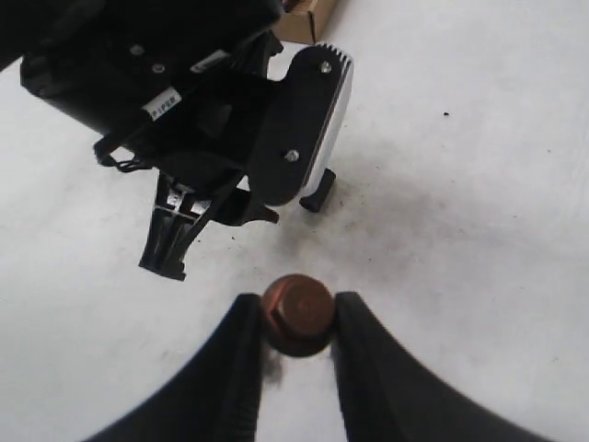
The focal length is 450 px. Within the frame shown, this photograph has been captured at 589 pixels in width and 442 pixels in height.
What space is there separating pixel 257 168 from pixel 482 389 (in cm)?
20.9

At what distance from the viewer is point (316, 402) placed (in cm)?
30.2

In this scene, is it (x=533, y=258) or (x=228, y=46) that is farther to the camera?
(x=533, y=258)

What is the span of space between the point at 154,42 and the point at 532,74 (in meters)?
0.331

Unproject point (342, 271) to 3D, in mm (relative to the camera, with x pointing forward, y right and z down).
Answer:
(338, 36, 52)

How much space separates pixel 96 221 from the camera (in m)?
0.404

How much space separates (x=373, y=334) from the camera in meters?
0.093

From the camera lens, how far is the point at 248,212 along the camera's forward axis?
281 mm

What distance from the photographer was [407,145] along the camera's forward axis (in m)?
0.373

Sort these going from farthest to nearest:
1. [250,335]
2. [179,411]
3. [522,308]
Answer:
[522,308] → [250,335] → [179,411]

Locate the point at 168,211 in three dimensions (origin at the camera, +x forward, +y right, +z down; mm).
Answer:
(252, -70, 6)

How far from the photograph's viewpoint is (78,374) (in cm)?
34.6

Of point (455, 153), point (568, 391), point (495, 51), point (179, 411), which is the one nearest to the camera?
point (179, 411)

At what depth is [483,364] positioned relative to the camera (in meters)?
0.292

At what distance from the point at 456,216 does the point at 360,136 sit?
0.343 feet

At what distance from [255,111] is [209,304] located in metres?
0.197

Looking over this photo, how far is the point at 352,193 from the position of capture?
36.5 centimetres

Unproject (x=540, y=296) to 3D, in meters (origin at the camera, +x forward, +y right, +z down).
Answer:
(0.302, 0.163, 0.063)

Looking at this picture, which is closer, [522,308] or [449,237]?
[522,308]

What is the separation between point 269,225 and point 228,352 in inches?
11.02

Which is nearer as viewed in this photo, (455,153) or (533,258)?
(533,258)

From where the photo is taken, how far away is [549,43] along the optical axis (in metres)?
0.388

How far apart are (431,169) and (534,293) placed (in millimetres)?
114
